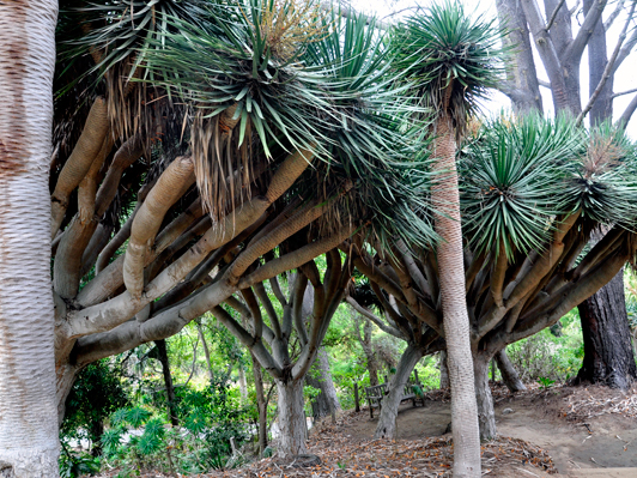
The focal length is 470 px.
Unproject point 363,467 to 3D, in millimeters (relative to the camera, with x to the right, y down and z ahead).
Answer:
(544, 2770, 5699)

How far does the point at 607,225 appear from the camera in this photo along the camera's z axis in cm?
606

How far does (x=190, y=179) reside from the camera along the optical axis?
11.9 ft

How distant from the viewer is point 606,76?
28.8 ft

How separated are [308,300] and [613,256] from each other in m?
5.94

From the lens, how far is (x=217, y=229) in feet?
13.0

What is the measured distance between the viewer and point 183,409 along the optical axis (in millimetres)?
8668

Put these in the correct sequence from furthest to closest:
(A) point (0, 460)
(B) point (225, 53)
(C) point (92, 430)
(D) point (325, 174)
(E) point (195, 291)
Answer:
(C) point (92, 430) → (E) point (195, 291) → (D) point (325, 174) → (B) point (225, 53) → (A) point (0, 460)

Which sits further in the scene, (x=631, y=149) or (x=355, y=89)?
(x=631, y=149)

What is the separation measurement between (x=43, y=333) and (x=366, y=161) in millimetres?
2548

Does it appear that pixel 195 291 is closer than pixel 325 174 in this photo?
No

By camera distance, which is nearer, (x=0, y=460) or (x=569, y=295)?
(x=0, y=460)

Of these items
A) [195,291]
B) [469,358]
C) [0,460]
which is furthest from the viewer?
[195,291]

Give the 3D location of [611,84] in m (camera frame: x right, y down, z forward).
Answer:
(6.60, -3.48, 10.57)

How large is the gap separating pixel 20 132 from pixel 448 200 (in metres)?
3.75

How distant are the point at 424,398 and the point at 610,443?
4.94 meters

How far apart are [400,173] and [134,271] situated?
2.49 metres

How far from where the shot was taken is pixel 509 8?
10818 millimetres

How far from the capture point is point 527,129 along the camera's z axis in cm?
575

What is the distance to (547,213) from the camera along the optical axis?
17.0 feet

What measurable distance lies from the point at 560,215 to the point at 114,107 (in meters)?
5.20

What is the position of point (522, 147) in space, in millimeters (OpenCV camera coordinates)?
(2456, -1094, 5645)

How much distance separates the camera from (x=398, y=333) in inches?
390
